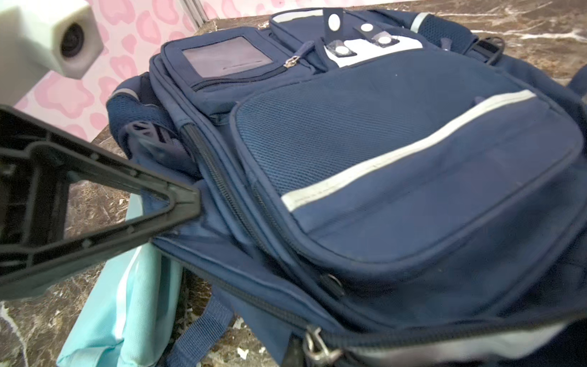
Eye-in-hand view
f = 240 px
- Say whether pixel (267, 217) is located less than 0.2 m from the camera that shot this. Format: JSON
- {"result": true}
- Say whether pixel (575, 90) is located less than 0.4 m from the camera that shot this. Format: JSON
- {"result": true}
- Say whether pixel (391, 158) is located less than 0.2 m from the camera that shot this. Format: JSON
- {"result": true}
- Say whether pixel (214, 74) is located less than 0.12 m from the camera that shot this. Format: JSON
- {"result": false}
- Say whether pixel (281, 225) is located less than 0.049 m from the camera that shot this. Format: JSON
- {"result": false}
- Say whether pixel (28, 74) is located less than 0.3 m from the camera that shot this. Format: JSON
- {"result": true}
